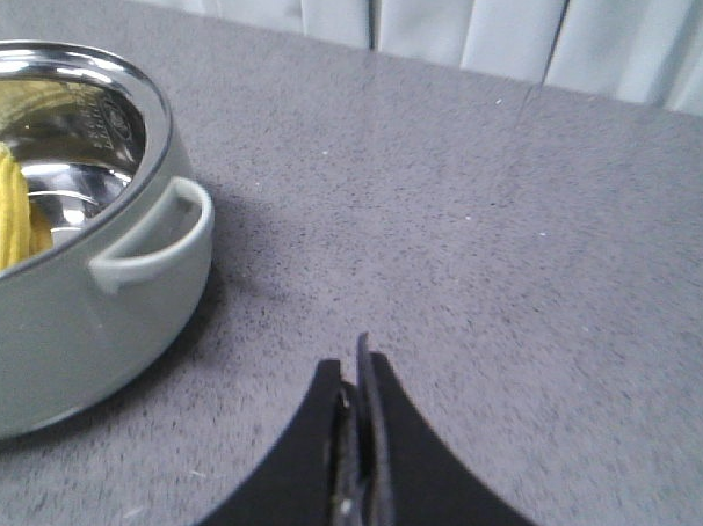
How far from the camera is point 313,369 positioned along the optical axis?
14.89 inches

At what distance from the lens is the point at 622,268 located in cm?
44.5

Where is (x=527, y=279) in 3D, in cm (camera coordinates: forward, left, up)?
(43.5, -13.2, -1.3)

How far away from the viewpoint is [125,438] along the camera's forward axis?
0.34 metres

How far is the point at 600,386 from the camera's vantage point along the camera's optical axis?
375mm

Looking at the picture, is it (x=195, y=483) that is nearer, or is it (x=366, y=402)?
(x=366, y=402)

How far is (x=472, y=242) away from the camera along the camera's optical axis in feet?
1.51

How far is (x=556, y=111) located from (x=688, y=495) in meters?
0.39

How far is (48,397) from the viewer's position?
30.5 centimetres

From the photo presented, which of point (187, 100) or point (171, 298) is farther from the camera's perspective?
point (187, 100)

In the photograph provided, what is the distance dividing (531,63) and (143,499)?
0.55 meters

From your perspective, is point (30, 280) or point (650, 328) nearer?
point (30, 280)

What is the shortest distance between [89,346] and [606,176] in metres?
0.45

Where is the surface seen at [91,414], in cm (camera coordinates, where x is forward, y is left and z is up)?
(35.3, 15.9, -9.2)

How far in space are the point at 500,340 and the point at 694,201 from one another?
243 millimetres

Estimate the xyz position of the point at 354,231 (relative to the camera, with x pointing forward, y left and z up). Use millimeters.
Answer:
(467, -2, 26)

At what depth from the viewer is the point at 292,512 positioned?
0.218 feet

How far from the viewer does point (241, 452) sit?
0.34m

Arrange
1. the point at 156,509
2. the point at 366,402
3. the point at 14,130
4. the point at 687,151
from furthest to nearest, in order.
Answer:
the point at 687,151 > the point at 14,130 > the point at 156,509 > the point at 366,402

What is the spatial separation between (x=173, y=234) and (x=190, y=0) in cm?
53.3

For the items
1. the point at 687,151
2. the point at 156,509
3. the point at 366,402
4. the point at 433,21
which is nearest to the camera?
the point at 366,402

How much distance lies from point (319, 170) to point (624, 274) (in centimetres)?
26.7

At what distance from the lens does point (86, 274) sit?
27.2 cm
